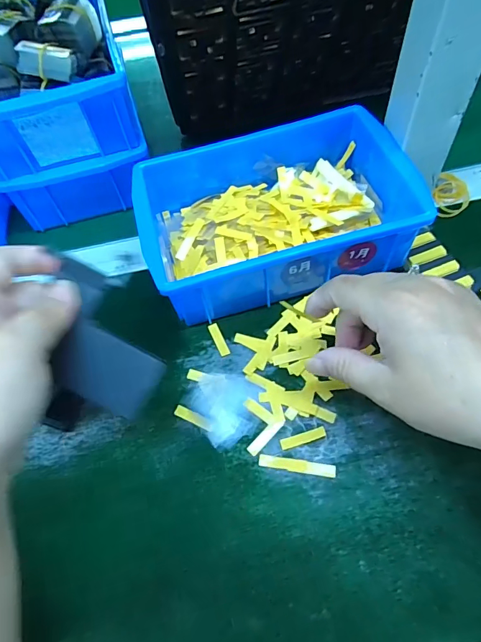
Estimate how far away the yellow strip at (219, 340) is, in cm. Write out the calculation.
Endpoints: (211, 323), (226, 356)
Actual size ≈ 2.7 cm
Apparent size = √((226 - 211)² + (356 - 323)²) = 36 px
Focal length ≈ 410 px
Distance = focal length · actual size / apparent size = 410 · 2.7 / 36 = 30.8 cm
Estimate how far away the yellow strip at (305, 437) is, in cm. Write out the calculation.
Endpoints: (280, 446), (325, 431)
Actual size ≈ 3.1 cm
Apparent size = √((325 - 280)² + (446 - 431)²) = 47 px
Distance = focal length · actual size / apparent size = 410 · 3.1 / 47 = 27.0 cm
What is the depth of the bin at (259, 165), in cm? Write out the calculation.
Endpoints: (142, 253), (423, 177)
Actual size ≈ 23.5 cm
Apparent size = √((423 - 142)² + (253 - 177)²) = 291 px
Distance = focal length · actual size / apparent size = 410 · 23.5 / 291 = 33.1 cm
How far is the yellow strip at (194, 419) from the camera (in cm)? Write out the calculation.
Endpoints: (175, 409), (210, 426)
Actual size ≈ 2.7 cm
Apparent size = √((210 - 175)² + (426 - 409)²) = 39 px
Distance = focal length · actual size / apparent size = 410 · 2.7 / 39 = 28.4 cm
